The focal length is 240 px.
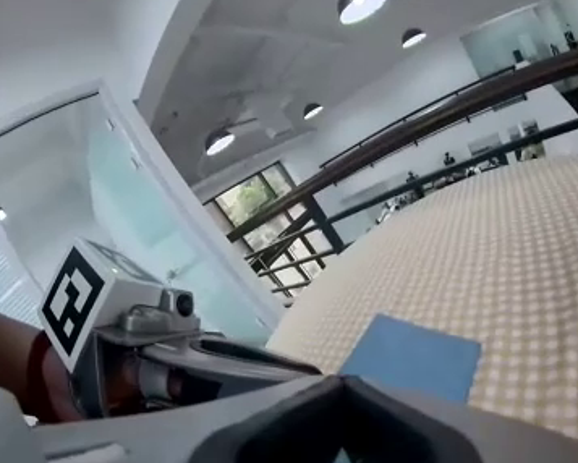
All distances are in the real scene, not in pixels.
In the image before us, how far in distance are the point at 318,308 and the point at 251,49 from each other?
5.022 m

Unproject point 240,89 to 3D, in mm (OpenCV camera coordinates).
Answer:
(-1092, -2935, 4864)

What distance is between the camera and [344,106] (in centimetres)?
663.8

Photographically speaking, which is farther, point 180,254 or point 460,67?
point 460,67

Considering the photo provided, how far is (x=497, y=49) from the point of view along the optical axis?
408.7 centimetres

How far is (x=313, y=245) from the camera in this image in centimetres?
695.8

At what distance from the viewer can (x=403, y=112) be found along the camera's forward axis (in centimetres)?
599.2

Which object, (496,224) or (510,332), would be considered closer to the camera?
(510,332)

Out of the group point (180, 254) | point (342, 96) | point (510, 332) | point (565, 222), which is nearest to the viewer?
point (510, 332)

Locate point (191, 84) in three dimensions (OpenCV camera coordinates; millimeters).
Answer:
(-1755, -2524, 3972)

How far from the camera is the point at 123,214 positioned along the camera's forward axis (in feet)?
5.200

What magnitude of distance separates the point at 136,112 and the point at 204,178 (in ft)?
12.573

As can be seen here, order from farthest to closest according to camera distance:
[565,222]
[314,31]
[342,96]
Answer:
[342,96]
[314,31]
[565,222]

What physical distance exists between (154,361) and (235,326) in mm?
2004

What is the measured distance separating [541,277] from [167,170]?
198.3 centimetres

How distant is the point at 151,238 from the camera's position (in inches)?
65.56

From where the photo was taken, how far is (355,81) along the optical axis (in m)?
6.149

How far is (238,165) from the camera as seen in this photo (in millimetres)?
6056

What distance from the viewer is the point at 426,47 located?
4944mm

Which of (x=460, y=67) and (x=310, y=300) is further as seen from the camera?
(x=460, y=67)

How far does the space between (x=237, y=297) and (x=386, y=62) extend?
6890mm

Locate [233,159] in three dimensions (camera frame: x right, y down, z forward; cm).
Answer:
(-133.7, -171.6, 587.4)

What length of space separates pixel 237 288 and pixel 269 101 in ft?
14.883
